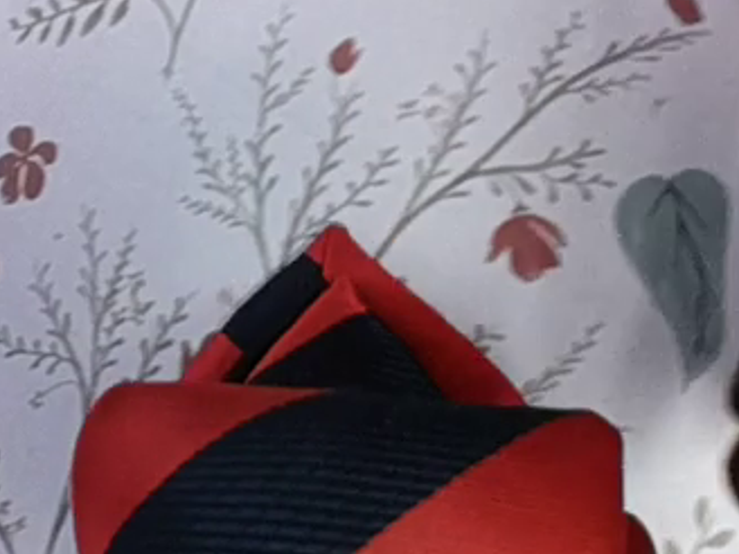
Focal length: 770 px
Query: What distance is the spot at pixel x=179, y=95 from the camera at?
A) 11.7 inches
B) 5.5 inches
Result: B
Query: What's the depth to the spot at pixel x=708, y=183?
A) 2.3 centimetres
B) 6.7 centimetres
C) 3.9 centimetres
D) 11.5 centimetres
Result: D
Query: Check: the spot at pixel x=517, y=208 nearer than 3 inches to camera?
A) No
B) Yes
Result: A
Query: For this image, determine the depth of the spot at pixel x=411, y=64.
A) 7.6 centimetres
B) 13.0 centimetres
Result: B
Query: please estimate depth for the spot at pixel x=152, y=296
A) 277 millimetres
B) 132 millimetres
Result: B
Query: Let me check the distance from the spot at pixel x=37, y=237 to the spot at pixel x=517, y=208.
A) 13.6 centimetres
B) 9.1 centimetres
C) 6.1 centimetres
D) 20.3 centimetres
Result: B
